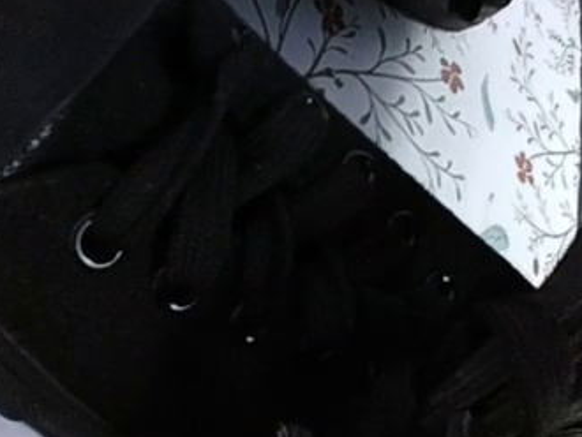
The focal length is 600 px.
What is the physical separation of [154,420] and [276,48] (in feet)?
0.395

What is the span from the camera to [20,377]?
8.7 cm

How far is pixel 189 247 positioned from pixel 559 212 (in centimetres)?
24.9

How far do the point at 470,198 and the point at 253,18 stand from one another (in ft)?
0.372

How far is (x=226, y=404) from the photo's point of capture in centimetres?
10.3

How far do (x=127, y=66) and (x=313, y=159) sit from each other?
0.037m

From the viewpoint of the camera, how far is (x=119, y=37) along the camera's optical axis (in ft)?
0.302

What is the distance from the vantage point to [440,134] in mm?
228

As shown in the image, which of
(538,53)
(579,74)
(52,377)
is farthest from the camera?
(579,74)

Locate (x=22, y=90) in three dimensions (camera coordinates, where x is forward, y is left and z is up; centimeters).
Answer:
(8.3, 4.0, 1.8)

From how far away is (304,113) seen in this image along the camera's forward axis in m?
0.109

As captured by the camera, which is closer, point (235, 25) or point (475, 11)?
point (235, 25)

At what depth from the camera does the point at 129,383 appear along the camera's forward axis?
3.71 inches

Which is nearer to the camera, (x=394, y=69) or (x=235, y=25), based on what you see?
(x=235, y=25)

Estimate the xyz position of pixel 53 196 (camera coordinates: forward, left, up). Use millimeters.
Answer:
(84, 35, 3)

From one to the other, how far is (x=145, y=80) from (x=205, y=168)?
0.057 ft

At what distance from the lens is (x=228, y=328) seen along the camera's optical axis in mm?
103

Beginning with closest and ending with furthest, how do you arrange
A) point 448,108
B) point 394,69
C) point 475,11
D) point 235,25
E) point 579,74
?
1. point 235,25
2. point 475,11
3. point 394,69
4. point 448,108
5. point 579,74

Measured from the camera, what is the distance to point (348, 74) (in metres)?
0.199

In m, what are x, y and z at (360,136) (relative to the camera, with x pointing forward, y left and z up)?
(0.121, -0.014, 0.017)

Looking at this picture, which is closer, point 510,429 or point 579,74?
point 510,429

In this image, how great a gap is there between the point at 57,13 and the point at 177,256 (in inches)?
1.67

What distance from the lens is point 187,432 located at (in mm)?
100
